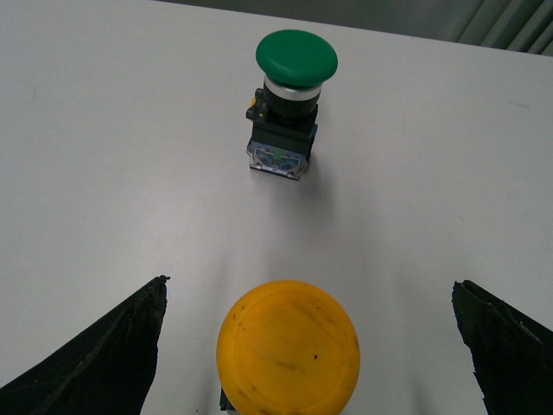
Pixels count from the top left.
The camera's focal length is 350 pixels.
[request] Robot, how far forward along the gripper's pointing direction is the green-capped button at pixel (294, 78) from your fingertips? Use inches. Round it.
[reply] 3 inches along the approach axis.
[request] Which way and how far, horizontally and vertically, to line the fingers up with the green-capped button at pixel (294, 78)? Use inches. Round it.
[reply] 0 inches to the left and 2 inches up, then it's aligned.
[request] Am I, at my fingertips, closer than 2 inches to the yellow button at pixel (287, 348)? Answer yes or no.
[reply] yes
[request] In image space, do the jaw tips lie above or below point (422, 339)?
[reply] The jaw tips appear above point (422, 339) in the 2D image.
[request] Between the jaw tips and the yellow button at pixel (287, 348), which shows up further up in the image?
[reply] In the image, the jaw tips appear further up.
